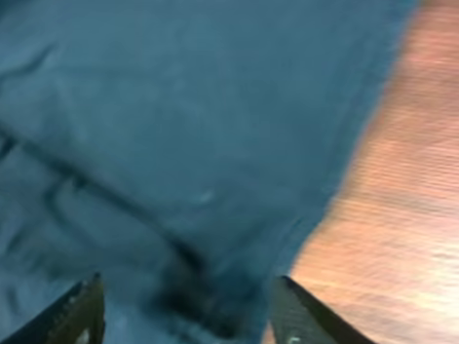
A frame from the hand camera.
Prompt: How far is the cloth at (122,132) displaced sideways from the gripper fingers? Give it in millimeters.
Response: Looks like 40 millimeters left.

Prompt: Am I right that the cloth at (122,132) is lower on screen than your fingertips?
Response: No.

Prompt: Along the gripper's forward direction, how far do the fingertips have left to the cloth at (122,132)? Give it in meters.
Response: I'd say 0.097 meters.

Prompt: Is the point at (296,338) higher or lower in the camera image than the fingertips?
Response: In the camera image, the point at (296,338) appears lower than the fingertips.

